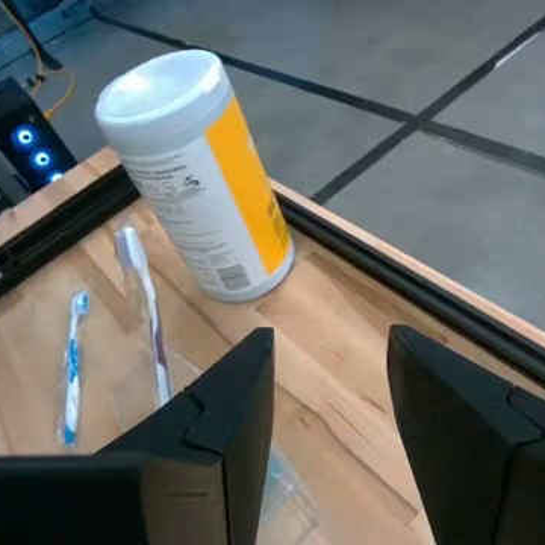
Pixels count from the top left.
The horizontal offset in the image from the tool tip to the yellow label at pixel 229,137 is 0.06 metres left.
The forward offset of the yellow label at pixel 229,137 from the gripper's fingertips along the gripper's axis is 0.29 metres.
